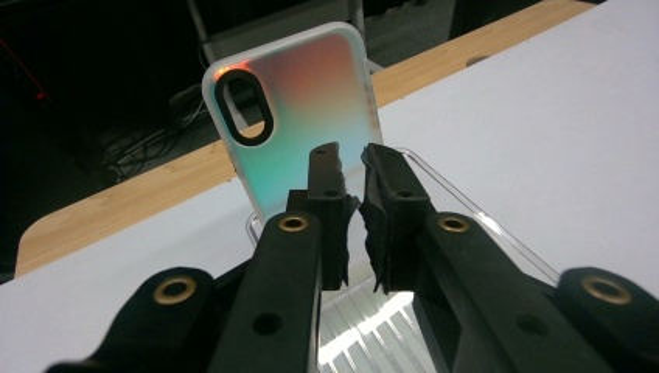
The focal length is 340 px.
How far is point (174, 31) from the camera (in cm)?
136.4
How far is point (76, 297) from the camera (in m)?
0.24
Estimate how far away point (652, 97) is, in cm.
31.1
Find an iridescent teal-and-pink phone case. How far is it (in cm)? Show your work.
Location: (299, 117)
Opposite edges: (227, 147), (370, 83)
Size in pixels = sqrt((370 - 227)**2 + (147 - 83)**2) = 157 px
True size ~ 7.3 cm
Distance from the camera = focal length * true size / size in pixels = 340 * 7.3 / 157 = 15.8 cm
